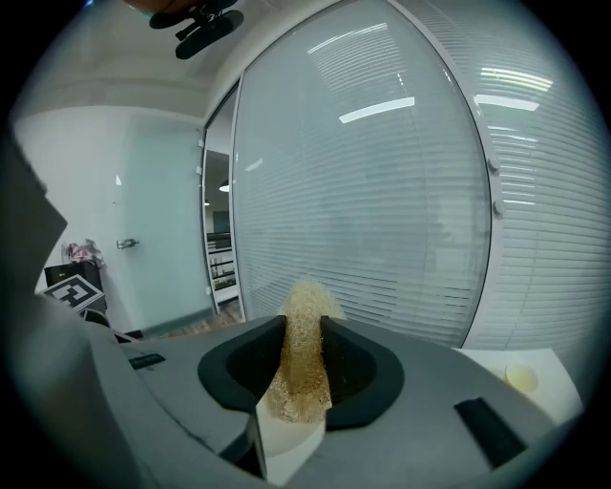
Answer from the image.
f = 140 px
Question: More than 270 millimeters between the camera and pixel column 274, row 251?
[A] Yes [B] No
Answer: A

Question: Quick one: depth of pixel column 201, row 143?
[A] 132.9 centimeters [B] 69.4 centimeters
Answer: A

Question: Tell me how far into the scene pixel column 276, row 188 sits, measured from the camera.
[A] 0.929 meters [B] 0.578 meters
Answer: B

